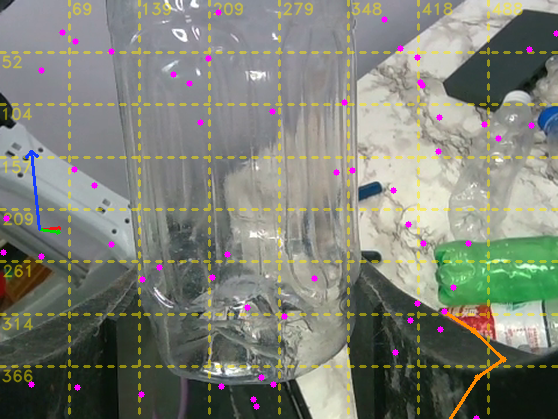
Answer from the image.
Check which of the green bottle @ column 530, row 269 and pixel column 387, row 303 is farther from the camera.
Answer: the green bottle @ column 530, row 269
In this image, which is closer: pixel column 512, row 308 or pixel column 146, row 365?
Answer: pixel column 146, row 365
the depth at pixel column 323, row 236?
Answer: 11 centimetres
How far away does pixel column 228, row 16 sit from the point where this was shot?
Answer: 9 centimetres
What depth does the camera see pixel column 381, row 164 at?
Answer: 62 centimetres
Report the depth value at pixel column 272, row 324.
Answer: 10 centimetres
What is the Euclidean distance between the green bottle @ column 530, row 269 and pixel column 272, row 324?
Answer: 35 centimetres
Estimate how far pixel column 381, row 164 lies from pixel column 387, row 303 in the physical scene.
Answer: 54 centimetres
